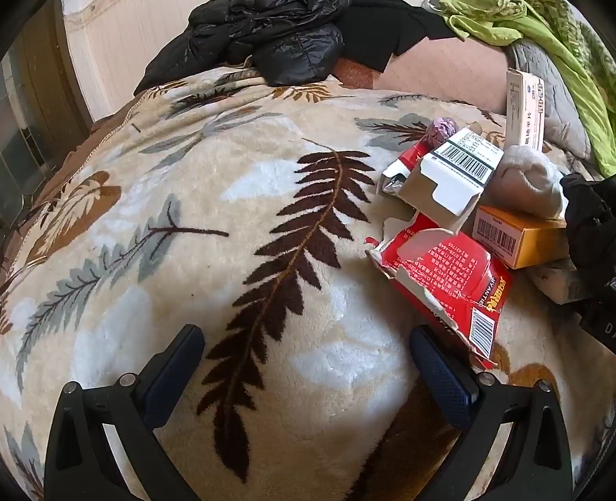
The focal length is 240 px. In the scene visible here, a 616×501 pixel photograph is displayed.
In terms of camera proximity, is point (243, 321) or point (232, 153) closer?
point (243, 321)

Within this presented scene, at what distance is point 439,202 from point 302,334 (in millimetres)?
87

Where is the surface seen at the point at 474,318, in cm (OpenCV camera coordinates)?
(8.6, 3.5, 10.1)

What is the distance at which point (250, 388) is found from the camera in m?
0.088

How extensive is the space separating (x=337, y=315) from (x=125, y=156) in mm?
319

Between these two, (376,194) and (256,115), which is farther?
(256,115)

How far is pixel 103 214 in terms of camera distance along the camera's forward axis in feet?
0.554

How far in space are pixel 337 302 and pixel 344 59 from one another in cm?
49.3

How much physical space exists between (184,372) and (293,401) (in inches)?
1.81

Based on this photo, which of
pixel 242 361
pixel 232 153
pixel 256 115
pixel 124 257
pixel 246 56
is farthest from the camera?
pixel 246 56

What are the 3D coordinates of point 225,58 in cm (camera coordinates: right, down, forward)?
(-16.6, -39.0, 35.7)

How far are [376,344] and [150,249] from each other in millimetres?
138

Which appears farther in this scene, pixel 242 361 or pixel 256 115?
pixel 256 115

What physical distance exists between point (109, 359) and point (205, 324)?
0.063 m

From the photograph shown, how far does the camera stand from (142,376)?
0.062 meters

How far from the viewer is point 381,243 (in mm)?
137

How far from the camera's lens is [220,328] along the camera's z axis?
10.6cm

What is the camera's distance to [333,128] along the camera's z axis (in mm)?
237

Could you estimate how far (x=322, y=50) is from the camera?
0.330 metres

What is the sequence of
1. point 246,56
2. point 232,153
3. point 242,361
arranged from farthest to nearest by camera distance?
point 246,56 → point 232,153 → point 242,361

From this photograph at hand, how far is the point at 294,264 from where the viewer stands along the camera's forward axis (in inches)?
5.09

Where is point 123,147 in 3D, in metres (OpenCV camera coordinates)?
(-0.267, -0.152, 0.254)

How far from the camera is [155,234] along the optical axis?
132mm
